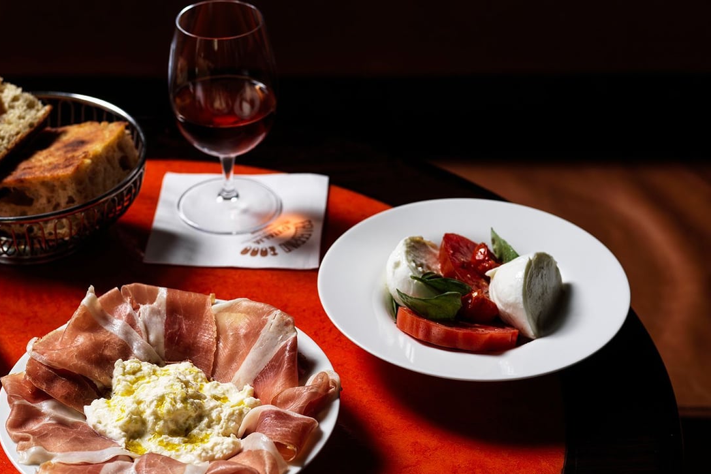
estimated depth of the cured ham located at column 161, row 341	809 mm
the slice of bread located at column 66, row 168 rearward offset from the red tomato wedge located at column 456, row 333	131 mm
depth of the stracciatella cheese located at column 171, row 411	734 mm
